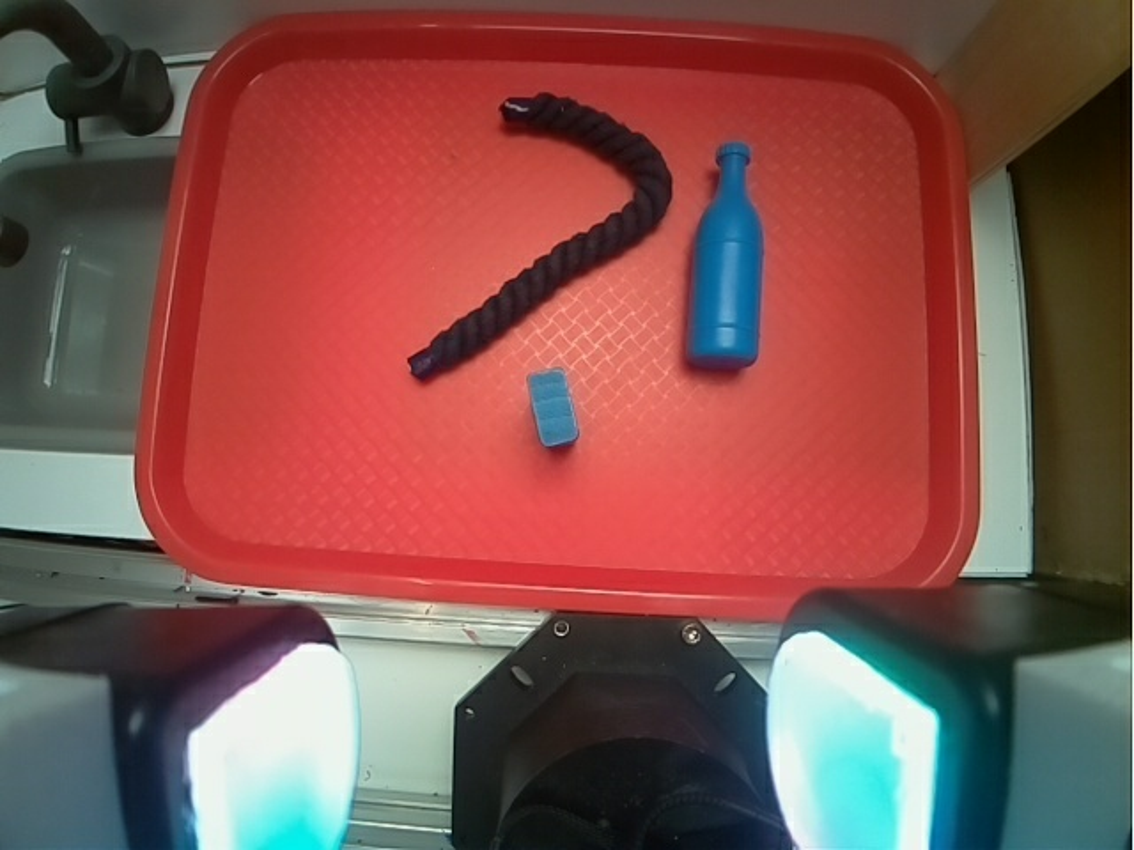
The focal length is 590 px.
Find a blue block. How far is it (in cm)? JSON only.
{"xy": [550, 390], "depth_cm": 23.7}
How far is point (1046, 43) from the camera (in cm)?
22.2
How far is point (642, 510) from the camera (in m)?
0.29
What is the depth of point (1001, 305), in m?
0.29
